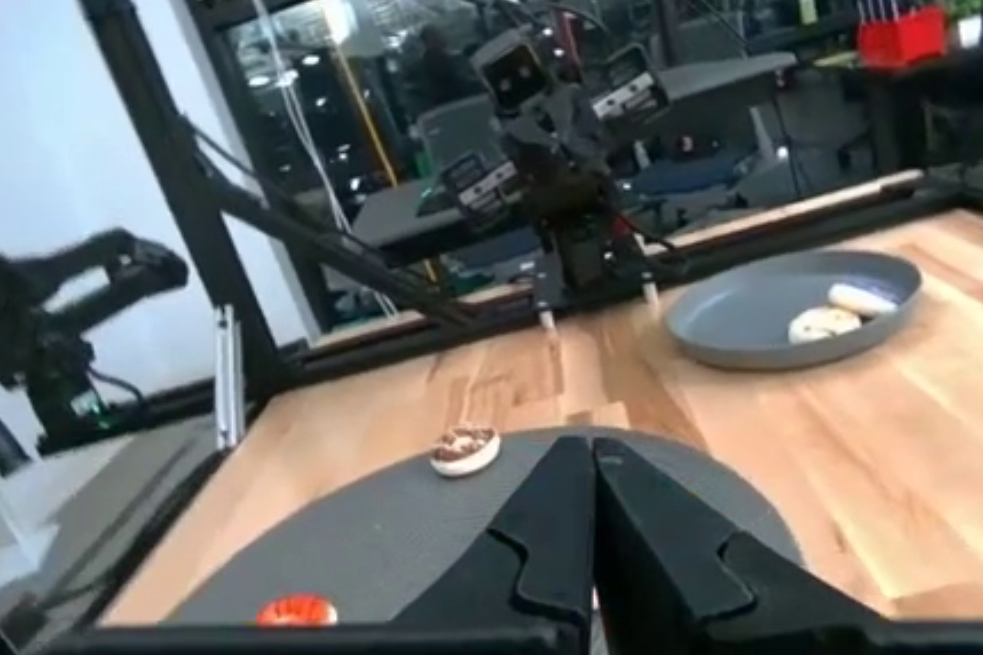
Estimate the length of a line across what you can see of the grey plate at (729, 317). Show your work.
True size ≈ 18.9 cm
Edge pixels: (670, 331), (920, 290)
Apparent size = √((920 - 670)² + (331 - 290)²) = 253 px
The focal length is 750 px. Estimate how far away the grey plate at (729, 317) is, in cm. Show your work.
Distance from the camera = focal length × true size / apparent size = 750 × 18.9 / 253 = 56.0 cm
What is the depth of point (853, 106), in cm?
326.2
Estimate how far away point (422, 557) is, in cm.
43.0
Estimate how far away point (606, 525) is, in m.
0.086
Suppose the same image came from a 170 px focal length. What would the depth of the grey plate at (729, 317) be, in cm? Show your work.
Distance from the camera = focal length × true size / apparent size = 170 × 18.9 / 253 = 12.7 cm
